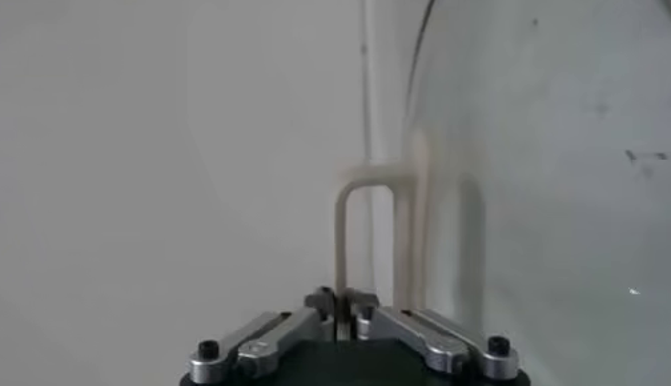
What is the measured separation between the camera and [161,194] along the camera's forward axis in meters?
0.577

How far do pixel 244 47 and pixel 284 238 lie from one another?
25.6 cm

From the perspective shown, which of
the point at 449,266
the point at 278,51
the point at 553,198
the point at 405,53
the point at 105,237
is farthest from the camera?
the point at 105,237

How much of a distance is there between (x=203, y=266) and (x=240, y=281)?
0.056 meters

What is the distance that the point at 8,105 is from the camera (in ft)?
1.746

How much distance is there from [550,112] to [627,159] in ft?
0.130

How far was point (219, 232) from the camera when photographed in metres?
0.596

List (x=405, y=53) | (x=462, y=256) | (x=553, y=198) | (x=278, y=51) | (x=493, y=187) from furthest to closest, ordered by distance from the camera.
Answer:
(x=278, y=51)
(x=405, y=53)
(x=462, y=256)
(x=493, y=187)
(x=553, y=198)

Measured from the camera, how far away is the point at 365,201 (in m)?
0.594

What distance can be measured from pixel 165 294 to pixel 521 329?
21.35 inches

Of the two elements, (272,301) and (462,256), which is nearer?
(462,256)

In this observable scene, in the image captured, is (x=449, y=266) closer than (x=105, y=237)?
Yes

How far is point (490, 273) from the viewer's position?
21.6 cm

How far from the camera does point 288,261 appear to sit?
0.613 meters

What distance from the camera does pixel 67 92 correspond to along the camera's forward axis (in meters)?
0.534

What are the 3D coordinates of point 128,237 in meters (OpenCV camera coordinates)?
(-0.286, 0.061, 0.589)

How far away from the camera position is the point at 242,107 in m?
0.555

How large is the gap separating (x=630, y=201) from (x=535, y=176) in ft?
0.156

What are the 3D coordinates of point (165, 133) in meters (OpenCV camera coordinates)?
(-0.220, -0.077, 0.557)

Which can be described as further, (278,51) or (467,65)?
(278,51)

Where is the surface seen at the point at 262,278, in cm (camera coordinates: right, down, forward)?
(-10.4, 12.2, 61.8)

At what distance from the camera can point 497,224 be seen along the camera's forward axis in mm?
205

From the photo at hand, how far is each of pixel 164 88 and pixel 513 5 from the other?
470 mm
